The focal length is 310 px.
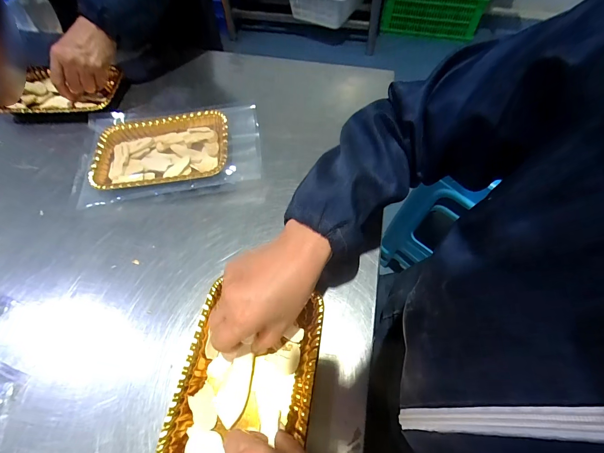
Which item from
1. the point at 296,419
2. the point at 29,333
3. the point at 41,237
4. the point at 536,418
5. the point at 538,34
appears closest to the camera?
the point at 536,418

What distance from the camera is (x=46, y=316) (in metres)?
0.352

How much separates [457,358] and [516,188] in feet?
0.370

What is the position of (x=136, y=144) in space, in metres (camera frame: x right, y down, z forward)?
(-0.256, -0.127, 0.479)

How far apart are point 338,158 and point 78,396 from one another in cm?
35.4

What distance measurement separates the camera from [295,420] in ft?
0.926

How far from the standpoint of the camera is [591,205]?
16.9cm

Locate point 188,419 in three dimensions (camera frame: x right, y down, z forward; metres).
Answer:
(-0.105, 0.177, 0.286)

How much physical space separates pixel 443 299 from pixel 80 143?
56.2cm

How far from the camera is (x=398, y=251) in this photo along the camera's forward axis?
3.473 ft

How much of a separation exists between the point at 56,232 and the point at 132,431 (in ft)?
0.896

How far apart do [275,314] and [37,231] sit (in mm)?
368

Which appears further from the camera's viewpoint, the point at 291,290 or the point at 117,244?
the point at 117,244

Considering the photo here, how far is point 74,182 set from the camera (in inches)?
17.64

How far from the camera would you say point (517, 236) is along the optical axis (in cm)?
19.7

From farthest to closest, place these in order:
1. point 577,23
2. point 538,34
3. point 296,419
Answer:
point 296,419, point 538,34, point 577,23

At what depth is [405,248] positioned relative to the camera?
1033 mm

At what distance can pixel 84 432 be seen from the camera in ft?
0.962

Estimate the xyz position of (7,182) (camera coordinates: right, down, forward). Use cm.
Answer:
(-44.5, -6.6, 47.0)

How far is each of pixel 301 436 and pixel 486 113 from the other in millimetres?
307

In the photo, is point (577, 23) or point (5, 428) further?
point (5, 428)

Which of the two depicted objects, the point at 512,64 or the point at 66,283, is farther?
the point at 66,283

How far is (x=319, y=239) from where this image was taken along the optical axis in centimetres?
28.2
